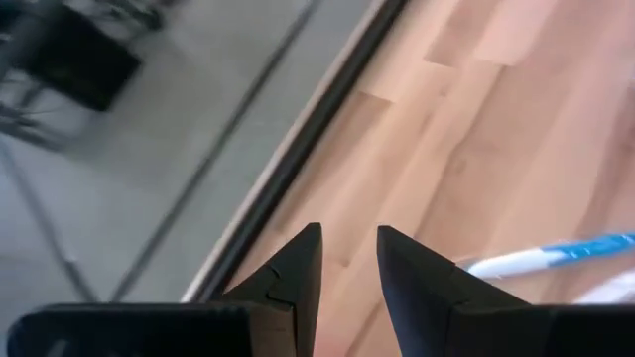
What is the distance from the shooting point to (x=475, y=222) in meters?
0.252

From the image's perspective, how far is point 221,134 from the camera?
168.8cm

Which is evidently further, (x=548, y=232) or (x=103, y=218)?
(x=103, y=218)

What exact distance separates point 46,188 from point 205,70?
4.556 feet

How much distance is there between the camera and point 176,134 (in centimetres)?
184.3

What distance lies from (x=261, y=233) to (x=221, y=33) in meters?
2.075

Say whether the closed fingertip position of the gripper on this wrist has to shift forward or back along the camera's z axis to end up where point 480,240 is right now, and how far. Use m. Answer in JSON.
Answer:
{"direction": "forward", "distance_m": 0.136}

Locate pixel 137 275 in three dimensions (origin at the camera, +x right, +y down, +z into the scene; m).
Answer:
(-0.882, 0.453, 1.538)

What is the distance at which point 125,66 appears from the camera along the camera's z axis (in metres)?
2.251

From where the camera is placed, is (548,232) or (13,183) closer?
(548,232)

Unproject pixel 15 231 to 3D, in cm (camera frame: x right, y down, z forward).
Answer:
(-203.0, 33.4, 211.7)

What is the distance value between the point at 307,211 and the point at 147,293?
1480 millimetres

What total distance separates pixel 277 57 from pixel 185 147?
70.9cm

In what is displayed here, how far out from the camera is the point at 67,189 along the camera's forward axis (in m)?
2.063

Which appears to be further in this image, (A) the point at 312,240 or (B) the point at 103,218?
(B) the point at 103,218

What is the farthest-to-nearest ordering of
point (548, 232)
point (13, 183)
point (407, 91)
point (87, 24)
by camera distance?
point (13, 183)
point (87, 24)
point (407, 91)
point (548, 232)

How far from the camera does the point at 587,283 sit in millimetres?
210

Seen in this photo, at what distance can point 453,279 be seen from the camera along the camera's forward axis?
0.067 meters

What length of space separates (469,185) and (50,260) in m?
2.376

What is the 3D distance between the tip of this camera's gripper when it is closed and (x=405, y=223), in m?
0.176

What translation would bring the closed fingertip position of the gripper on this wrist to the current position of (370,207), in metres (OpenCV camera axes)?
(0.035, 0.005, 0.182)

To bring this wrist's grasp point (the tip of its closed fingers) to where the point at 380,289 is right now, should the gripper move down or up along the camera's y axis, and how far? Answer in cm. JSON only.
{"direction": "down", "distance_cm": 6.9}

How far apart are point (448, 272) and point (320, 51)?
66.74 inches

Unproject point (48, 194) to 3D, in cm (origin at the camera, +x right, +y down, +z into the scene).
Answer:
(-182.3, 9.0, 212.8)

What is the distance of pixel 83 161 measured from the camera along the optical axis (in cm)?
211.6

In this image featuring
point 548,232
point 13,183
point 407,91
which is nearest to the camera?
point 548,232

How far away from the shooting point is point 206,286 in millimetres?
315
